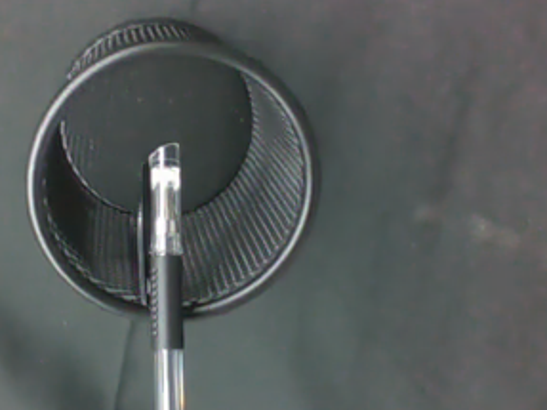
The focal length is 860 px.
Which is nearest the camera out of the surface at (201, 248) and the surface at (313, 334)?
the surface at (201, 248)
Guess how far the surface at (448, 229) is from the lens.
0.385 metres
What's the z-distance of the surface at (324, 378) from the camera?
0.396 metres
How far is it from the surface at (418, 27) over to the surface at (382, 248)?
0.094 metres
Calculate the distance from the surface at (347, 218) to the surface at (201, 248).
0.082 metres
Let me know the depth of the surface at (418, 27).
0.357 metres
distance from camera to the surface at (382, 248)?
0.382 metres
